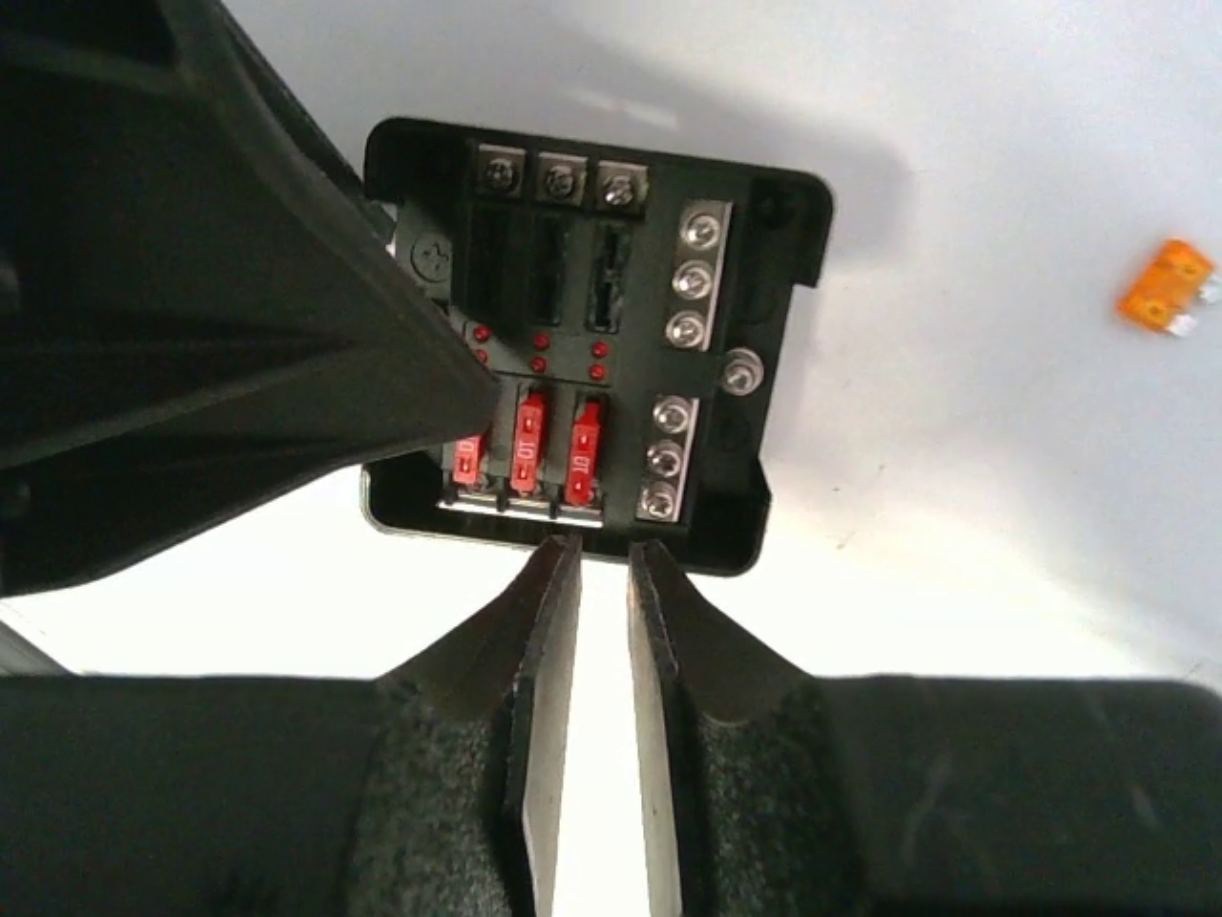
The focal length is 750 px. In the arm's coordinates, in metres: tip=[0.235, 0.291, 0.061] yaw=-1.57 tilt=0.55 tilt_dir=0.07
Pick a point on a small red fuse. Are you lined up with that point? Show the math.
Small red fuse: pixel (583, 457)
Where the gripper would land: (597, 505)
Offset right in the picture: about -0.002 m
Offset up in the picture: about 0.014 m
Picture right, in the arm's axes = (cos(yaw), sin(yaw)) = (cos(-1.57), sin(-1.57)) = (0.001, -1.000)
Picture up, in the arm's axes = (-sin(yaw), cos(yaw)) = (1.000, 0.001)
Move = offset right * picture right + offset up * picture up = -0.002 * (0.001, -1.000) + 0.014 * (1.000, 0.001) = (0.014, 0.002) m
New position = tip + move = (0.235, 0.291) + (0.014, 0.002) = (0.249, 0.293) m
Length of the move = sqrt(0.014^2 + 0.002^2) = 0.014 m
Lined up (within 0.02 m)? 0.014 < 0.02, so yes
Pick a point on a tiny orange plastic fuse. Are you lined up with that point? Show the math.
Tiny orange plastic fuse: pixel (1177, 276)
Where the gripper would land: (597, 505)
Offset right in the picture: about 0.135 m
Offset up in the picture: about 0.050 m
Picture right, in the arm's axes = (cos(yaw), sin(yaw)) = (cos(-1.57), sin(-1.57)) = (0.001, -1.000)
Picture up, in the arm's axes = (-sin(yaw), cos(yaw)) = (1.000, 0.001)
Move = offset right * picture right + offset up * picture up = 0.135 * (0.001, -1.000) + 0.050 * (1.000, 0.001) = (0.050, -0.135) m
New position = tip + move = (0.235, 0.291) + (0.050, -0.135) = (0.285, 0.156) m
Length of the move = sqrt(0.050^2 + (-0.135)^2) = 0.144 m
Lined up (within 0.02 m)? 0.144 >= 0.02, so no
